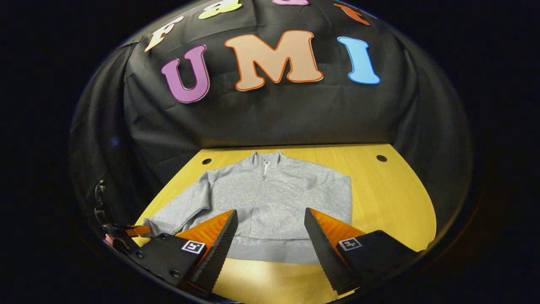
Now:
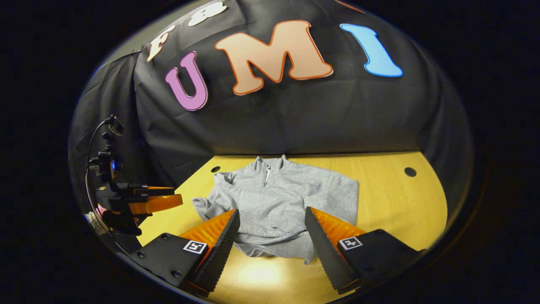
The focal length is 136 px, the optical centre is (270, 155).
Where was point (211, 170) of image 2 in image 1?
[202, 163]
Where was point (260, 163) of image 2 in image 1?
[257, 157]
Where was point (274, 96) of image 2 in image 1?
[270, 94]
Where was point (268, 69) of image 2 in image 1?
[270, 70]
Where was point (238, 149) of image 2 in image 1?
[230, 144]
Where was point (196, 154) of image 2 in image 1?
[183, 147]
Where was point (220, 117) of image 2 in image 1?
[215, 110]
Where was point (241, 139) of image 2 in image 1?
[234, 134]
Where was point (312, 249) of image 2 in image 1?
hidden
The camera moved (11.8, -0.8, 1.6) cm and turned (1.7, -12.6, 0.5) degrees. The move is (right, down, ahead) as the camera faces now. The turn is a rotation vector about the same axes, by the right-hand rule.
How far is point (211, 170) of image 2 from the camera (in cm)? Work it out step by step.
In image 1: (202, 163)
Lens distortion: small
Without the rotation = (202, 163) rotated by (-1.7, 12.6, -0.5) degrees = (236, 167)
Shift in x = 236 - 211 = 25 px
Pixels from centre = 236 - 270 = -34 px
Depth = (focal length · move right - pixels from centre · move ahead) / shift = (136 · 11.8 - (-34) · 1.6) / 25 = (1604.8 - (-54.4)) / 25 = 1659.2 / 25 = 66.4 cm
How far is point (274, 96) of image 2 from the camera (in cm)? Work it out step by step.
In image 1: (270, 94)
Lens distortion: too large to triangulate
Estimated depth ≈ 50.6 cm
